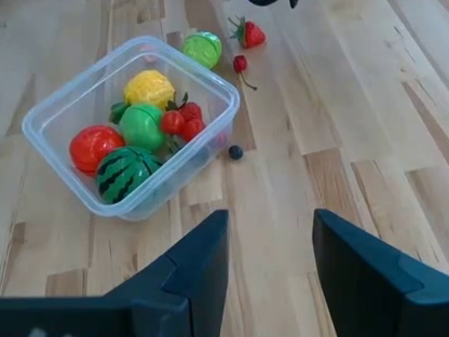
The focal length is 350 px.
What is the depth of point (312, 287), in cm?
30.1
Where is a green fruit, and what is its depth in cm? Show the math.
Pixel: (140, 120)
Endpoints: (118, 127), (159, 127)
Span in pixels = 159 - 118 = 41 px
Actual span ≈ 4.2 cm
Depth = focal length · actual span / span in pixels = 350 · 4.2 / 41 = 35.9 cm
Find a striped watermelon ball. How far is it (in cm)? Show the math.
Pixel: (131, 163)
Endpoints: (98, 191), (146, 150)
Span in pixels = √((146 - 98)² + (191 - 150)²) = 63 px
Actual span ≈ 5.7 cm
Depth = focal length · actual span / span in pixels = 350 · 5.7 / 63 = 31.7 cm
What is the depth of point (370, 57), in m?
0.441
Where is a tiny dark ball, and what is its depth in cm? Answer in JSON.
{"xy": [233, 150], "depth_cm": 38.0}
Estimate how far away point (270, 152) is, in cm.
38.1
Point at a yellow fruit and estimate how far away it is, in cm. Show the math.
Pixel: (150, 89)
Endpoints: (127, 85), (174, 92)
Span in pixels = √((174 - 127)² + (92 - 85)²) = 48 px
Actual span ≈ 5.4 cm
Depth = focal length · actual span / span in pixels = 350 · 5.4 / 48 = 39.4 cm
